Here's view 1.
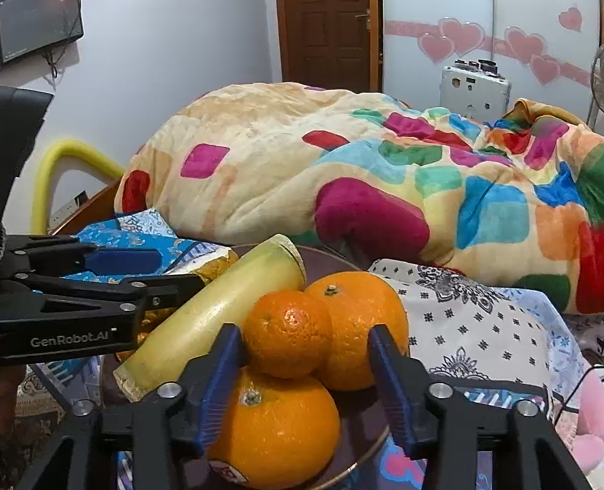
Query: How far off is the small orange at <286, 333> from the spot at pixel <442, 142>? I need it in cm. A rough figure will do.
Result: around 74 cm
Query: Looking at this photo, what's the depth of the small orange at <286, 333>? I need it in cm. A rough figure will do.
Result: around 11 cm
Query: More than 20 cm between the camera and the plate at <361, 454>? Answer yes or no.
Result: no
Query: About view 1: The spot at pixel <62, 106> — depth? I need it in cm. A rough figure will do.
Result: around 86 cm
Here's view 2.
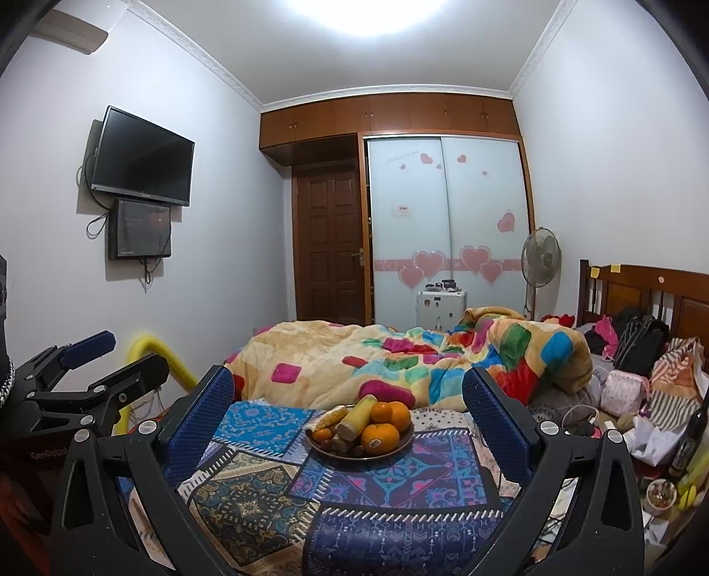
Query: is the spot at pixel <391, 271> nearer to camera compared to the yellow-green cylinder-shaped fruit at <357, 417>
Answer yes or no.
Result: no
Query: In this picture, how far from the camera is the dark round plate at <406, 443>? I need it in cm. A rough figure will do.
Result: around 39 cm
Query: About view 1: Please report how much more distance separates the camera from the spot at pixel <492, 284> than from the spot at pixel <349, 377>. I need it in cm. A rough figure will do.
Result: around 21 cm
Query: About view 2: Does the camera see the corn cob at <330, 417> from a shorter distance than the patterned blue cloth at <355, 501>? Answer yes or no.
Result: no
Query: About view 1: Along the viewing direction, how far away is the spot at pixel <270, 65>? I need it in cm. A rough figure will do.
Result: around 237 cm
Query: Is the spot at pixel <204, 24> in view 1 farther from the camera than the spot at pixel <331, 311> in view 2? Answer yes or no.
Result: no
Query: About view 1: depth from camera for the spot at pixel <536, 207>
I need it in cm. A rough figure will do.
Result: around 36 cm
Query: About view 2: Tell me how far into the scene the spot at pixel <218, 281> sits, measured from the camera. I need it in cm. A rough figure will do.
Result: around 185 cm
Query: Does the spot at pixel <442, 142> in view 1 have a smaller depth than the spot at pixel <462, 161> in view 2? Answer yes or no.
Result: yes
